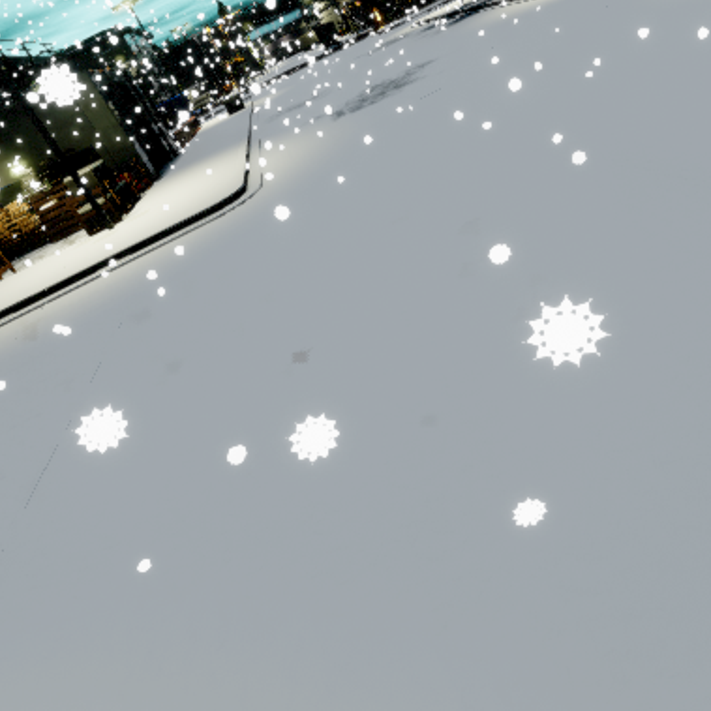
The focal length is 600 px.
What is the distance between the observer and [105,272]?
14573 millimetres

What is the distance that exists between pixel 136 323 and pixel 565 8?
18.6m

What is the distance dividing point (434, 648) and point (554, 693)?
0.64 m

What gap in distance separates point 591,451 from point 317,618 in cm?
186

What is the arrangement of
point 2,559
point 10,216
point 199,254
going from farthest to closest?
point 10,216, point 199,254, point 2,559

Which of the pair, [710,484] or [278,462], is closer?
[710,484]

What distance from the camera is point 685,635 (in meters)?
2.55

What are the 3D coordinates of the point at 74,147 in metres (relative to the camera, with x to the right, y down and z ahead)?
(-11.55, -8.77, 25.58)

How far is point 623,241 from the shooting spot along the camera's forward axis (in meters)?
5.31

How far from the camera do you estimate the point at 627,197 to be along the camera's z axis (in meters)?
5.97

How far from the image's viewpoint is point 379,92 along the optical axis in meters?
21.7

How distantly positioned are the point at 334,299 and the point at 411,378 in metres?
2.47

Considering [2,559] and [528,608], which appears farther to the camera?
[2,559]

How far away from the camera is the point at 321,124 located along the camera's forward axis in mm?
21144

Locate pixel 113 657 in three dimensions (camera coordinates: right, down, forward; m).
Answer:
(-1.49, 1.87, 4.19)

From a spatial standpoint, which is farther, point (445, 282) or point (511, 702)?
point (445, 282)

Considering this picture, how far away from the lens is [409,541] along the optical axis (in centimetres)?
374

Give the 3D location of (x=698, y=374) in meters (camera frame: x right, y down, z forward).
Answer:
(2.18, 0.11, 3.62)

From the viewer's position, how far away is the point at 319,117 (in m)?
23.2

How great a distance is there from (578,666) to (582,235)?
4221 millimetres

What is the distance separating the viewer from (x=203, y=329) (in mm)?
8597

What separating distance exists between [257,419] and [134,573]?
1596 millimetres

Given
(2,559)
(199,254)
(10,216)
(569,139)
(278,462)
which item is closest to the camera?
(278,462)
